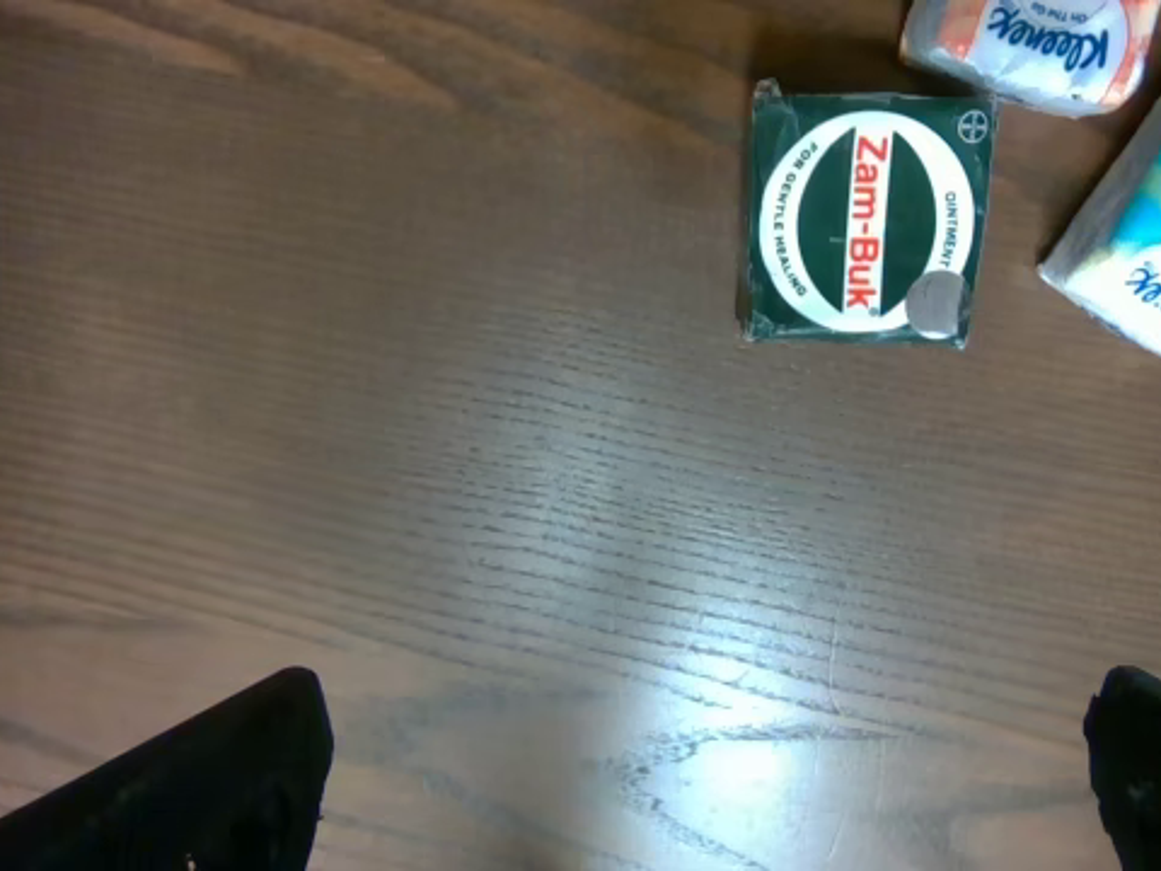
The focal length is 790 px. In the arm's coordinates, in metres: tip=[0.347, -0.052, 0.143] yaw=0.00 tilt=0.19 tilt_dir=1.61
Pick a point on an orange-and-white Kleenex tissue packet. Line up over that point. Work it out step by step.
Orange-and-white Kleenex tissue packet: at (1050, 52)
Where the gripper would land: (701, 418)
Gap right in the image: about 0.082 m
Gap up in the image: about 0.099 m
Image right, in the arm's axes = (cos(yaw), sin(yaw)) = (cos(0.00), sin(0.00)) = (1.000, 0.000)
Image up, in the arm's axes = (-sin(yaw), cos(yaw)) = (0.000, 1.000)
Move = gap right * image right + gap up * image up = 0.082 * (1.000, 0.000) + 0.099 * (0.000, 1.000) = (0.082, 0.099) m
New position = tip + move = (0.347, -0.052) + (0.082, 0.099) = (0.429, 0.047) m
Distance to move = sqrt(0.082^2 + 0.099^2) = 0.129 m
Already lined up (within 0.02 m)? 0.129 >= 0.02, so no
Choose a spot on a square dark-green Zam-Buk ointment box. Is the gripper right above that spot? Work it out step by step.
Square dark-green Zam-Buk ointment box: at (869, 170)
Where the gripper would land: (701, 418)
Gap right in the image: about 0.042 m
Gap up in the image: about 0.072 m
Image right, in the arm's axes = (cos(yaw), sin(yaw)) = (cos(0.00), sin(0.00)) = (1.000, 0.000)
Image up, in the arm's axes = (-sin(yaw), cos(yaw)) = (0.000, 1.000)
Move = gap right * image right + gap up * image up = 0.042 * (1.000, 0.000) + 0.072 * (0.000, 1.000) = (0.042, 0.072) m
New position = tip + move = (0.347, -0.052) + (0.042, 0.072) = (0.389, 0.020) m
Distance to move = sqrt(0.042^2 + 0.072^2) = 0.083 m
Lined up (within 0.02 m)? 0.083 >= 0.02, so no
